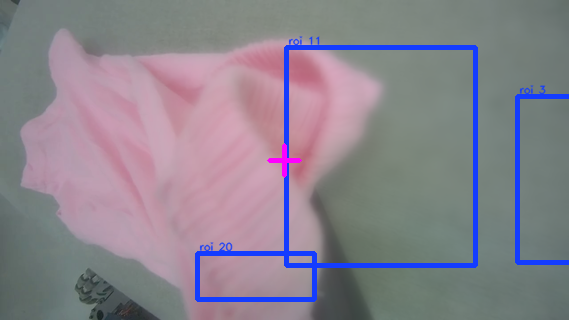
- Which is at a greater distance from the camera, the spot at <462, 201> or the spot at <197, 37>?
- It would be the spot at <197, 37>.
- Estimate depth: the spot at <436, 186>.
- It's roughly 107 mm from the lens.
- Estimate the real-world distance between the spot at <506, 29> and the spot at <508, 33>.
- Best guess: 2 mm.
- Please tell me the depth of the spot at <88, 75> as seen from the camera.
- The depth is 170 mm.
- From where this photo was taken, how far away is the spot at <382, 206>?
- Its depth is about 115 mm.
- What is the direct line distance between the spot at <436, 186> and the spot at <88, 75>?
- Just about 253 mm.
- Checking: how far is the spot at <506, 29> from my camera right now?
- Close to 103 mm.
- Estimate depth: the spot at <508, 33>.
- Its depth is about 103 mm.
